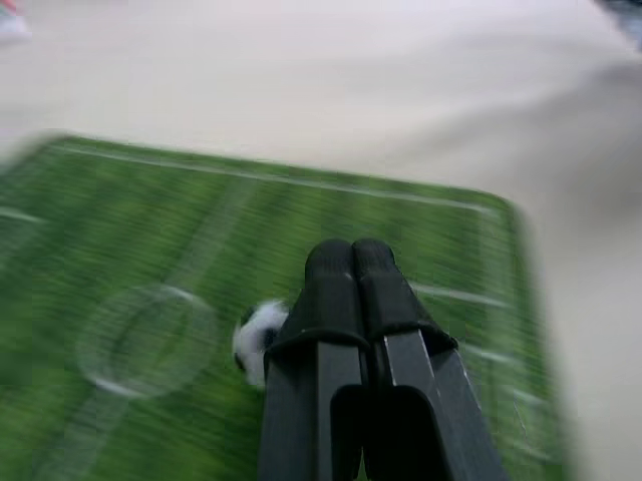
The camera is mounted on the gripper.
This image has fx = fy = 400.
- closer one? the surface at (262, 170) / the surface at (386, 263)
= surface at (386, 263)
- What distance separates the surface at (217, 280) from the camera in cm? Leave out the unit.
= 14.0
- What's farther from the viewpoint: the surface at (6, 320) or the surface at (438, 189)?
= surface at (438, 189)
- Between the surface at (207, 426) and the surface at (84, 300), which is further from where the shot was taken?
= surface at (84, 300)
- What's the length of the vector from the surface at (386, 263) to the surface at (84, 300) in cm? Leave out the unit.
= 11.1
